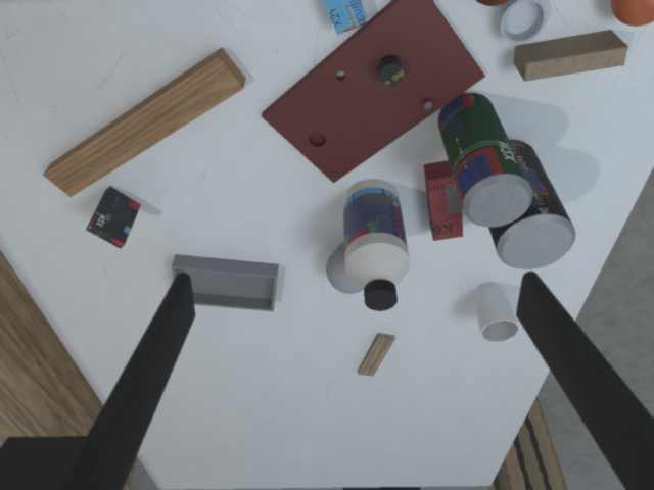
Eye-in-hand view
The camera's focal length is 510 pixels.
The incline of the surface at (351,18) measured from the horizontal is 0 degrees.
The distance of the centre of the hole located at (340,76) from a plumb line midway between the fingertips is 8.2 cm.
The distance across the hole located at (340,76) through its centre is 0.9 cm.
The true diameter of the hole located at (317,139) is 1.7 cm.
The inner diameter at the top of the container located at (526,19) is 3.2 cm.
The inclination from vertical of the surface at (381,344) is 89 degrees.
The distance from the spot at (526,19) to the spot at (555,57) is 4.1 cm.
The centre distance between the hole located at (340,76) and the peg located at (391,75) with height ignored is 4.3 cm.
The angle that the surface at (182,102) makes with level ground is 0 degrees.
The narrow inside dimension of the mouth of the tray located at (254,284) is 6.2 cm.
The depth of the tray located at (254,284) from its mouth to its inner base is 1.7 cm.
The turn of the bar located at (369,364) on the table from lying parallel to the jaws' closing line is 76 degrees.
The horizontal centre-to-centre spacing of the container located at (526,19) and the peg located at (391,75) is 11.2 cm.
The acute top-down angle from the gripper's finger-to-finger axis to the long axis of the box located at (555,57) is 10 degrees.
